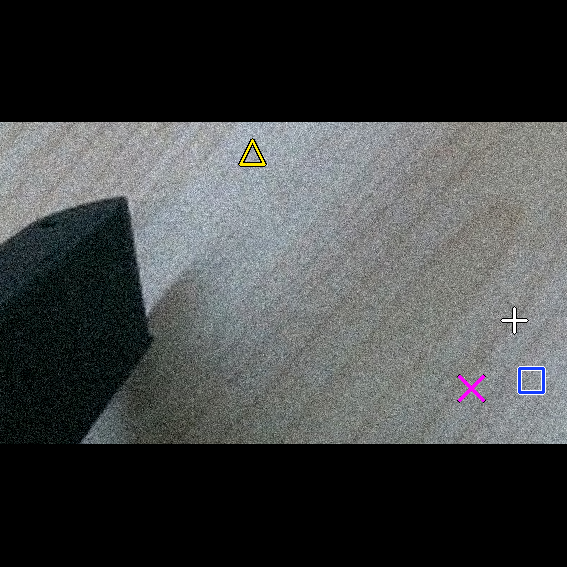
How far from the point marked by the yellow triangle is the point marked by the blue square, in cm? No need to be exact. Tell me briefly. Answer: It comes to 6 centimeters.
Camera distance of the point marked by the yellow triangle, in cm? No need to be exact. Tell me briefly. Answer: Approximately 11 centimeters.
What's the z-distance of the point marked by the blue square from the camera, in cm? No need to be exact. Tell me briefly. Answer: 9 centimeters.
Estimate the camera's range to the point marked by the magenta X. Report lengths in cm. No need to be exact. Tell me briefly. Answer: Looks like 9 centimeters.
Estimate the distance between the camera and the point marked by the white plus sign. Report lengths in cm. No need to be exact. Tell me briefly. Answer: It's roughly 9 centimeters from the lens.
